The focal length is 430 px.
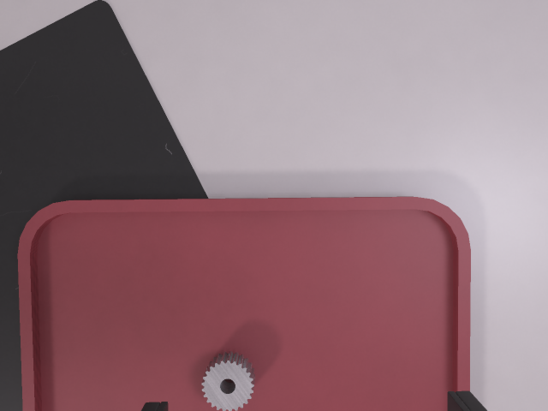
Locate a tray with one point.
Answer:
[249, 293]

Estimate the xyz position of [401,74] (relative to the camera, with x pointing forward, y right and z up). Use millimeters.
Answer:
(282, 84, 86)

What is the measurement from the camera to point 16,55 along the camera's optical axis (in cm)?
28.3

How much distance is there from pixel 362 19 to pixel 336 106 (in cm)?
5.9

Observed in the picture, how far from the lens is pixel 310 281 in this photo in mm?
284

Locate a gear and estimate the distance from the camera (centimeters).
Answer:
(226, 390), 27.6 centimeters

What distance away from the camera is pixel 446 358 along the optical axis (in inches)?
11.23

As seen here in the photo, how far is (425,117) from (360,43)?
66 millimetres

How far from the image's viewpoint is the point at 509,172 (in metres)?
0.284

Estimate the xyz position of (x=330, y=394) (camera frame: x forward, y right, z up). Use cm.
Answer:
(28.7, 3.8, -12.7)

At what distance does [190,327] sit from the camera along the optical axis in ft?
0.938

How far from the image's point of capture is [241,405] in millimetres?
272

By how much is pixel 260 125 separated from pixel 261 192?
0.044m

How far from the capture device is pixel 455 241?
0.277 metres

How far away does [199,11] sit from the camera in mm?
281

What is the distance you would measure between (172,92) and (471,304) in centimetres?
24.5
